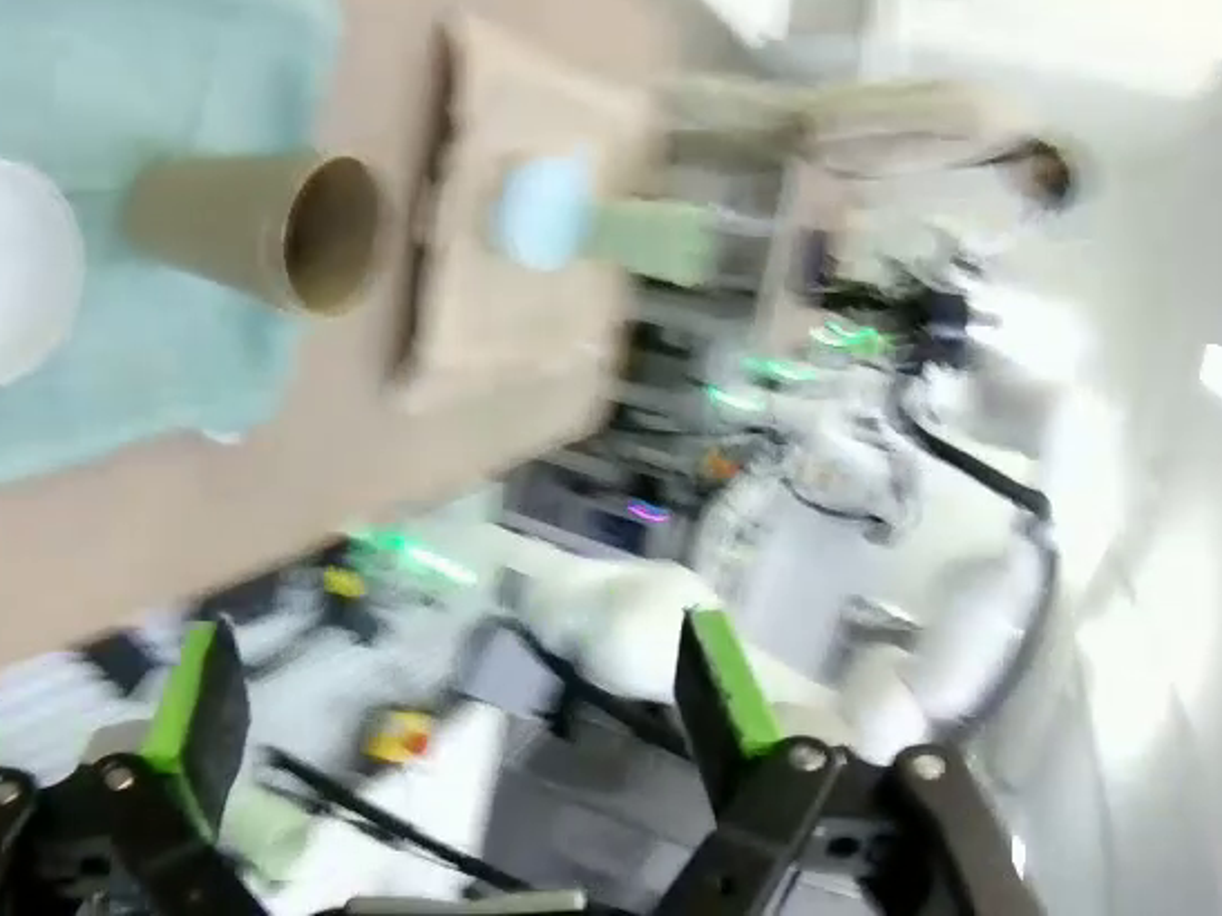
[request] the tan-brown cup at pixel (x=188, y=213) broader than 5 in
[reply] no
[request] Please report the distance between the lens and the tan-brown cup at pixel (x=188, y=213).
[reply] 0.400 m
